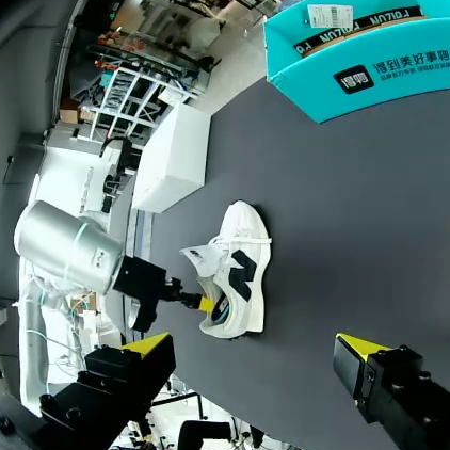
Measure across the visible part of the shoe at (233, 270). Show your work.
Actual span ≈ 14.3 cm
Opposite edges: (198, 279), (268, 262)
Apparent span = sqrt((268 - 198)^2 + (279 - 262)^2) = 72 px
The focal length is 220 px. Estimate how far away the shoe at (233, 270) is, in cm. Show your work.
Depth = focal length * actual span / apparent span = 220 * 14.3 / 72 = 43.7 cm
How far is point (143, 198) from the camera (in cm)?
73.9
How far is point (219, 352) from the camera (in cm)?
56.1
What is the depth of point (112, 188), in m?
3.071
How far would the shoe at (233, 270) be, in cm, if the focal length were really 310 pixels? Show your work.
Depth = focal length * actual span / apparent span = 310 * 14.3 / 72 = 61.6 cm
